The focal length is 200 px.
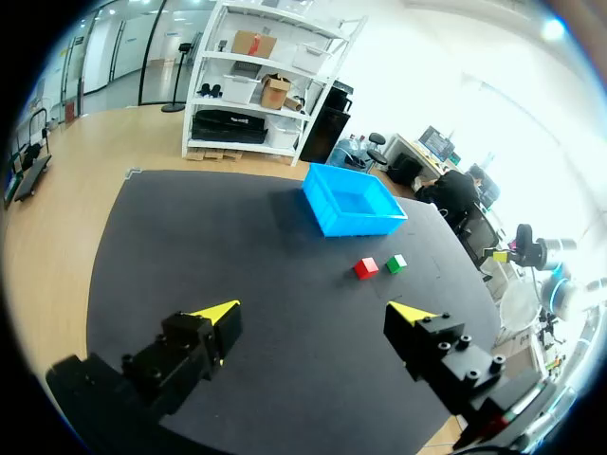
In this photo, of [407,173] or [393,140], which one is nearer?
[393,140]

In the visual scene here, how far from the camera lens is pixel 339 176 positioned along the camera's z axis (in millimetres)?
496

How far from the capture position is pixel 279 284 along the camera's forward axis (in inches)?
11.57

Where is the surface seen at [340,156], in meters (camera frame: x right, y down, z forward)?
(0.330, -0.870, 2.187)

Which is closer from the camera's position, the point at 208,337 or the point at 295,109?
the point at 208,337

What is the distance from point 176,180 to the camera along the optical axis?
336 mm

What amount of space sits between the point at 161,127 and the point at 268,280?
242.4 centimetres

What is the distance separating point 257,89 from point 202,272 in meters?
1.74

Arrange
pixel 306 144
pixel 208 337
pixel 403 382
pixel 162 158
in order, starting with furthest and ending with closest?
pixel 306 144 → pixel 162 158 → pixel 403 382 → pixel 208 337

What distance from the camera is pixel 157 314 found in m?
0.18

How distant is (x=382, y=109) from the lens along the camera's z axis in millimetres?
2147

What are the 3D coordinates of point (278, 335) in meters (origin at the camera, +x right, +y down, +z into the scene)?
(-0.046, 0.139, 0.241)

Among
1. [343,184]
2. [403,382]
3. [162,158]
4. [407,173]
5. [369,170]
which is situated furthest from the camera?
[407,173]

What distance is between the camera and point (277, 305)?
26.9cm

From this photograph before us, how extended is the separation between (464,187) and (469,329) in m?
1.62

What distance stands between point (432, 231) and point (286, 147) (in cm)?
160.7

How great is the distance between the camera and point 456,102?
216.2cm

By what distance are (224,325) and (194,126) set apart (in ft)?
6.00

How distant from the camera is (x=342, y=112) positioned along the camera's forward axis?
1.79 meters

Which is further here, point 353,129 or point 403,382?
point 353,129

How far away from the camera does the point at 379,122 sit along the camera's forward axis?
2284 millimetres

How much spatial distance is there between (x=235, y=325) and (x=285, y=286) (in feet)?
0.66

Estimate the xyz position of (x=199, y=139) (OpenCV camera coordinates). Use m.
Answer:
(-0.994, -0.812, 1.421)
